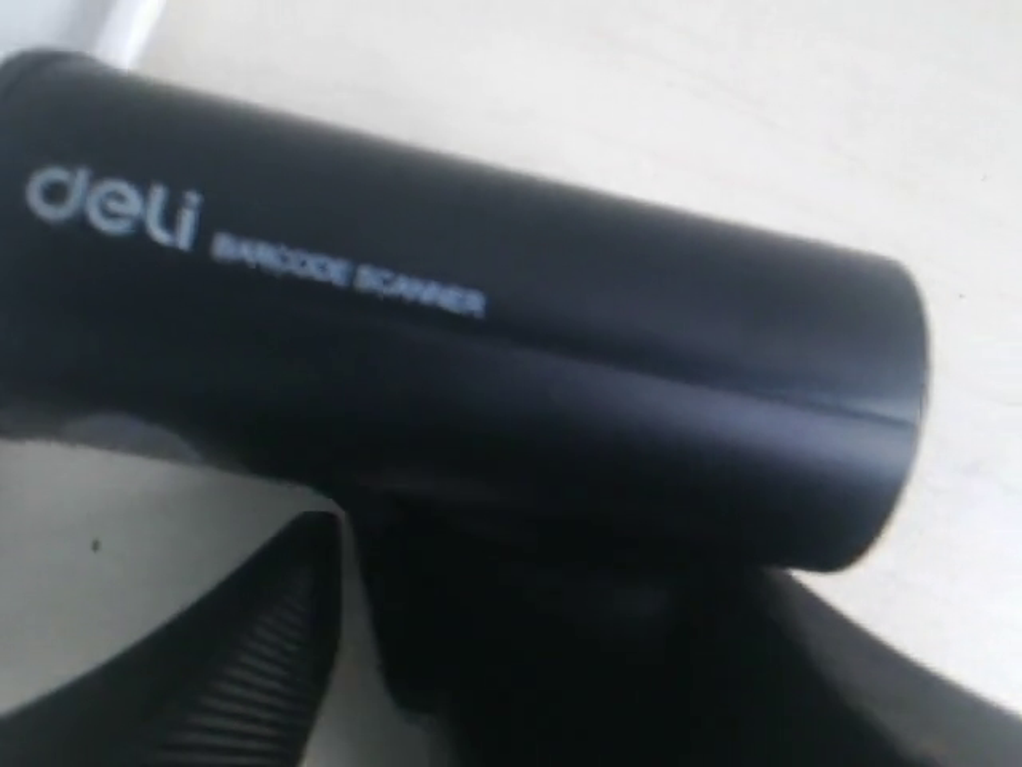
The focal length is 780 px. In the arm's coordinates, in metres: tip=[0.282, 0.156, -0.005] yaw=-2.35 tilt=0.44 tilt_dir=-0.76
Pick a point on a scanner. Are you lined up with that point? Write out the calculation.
Scanner: at (479, 320)
Spot straight below the gripper: (519, 572)
Error right in the picture ≈ -0.005 m
Error up in the picture ≈ 0.033 m
Picture right, in the arm's axes = (cos(yaw), sin(yaw)) = (cos(-2.35), sin(-2.35)) = (-0.703, -0.711)
Picture up, in the arm's axes = (-sin(yaw), cos(yaw)) = (0.711, -0.703)
Move = error right × picture right + error up × picture up = -0.005 × (-0.703, -0.711) + 0.033 × (0.711, -0.703) = (0.027, -0.020) m
Goal = tip + move = (0.282, 0.156) + (0.027, -0.020) = (0.309, 0.136) m
Length of the move = √(0.027² + (-0.020)²) = 0.034 m
Lined up (within 0.02 m)? 0.034 ≥ 0.02, so no
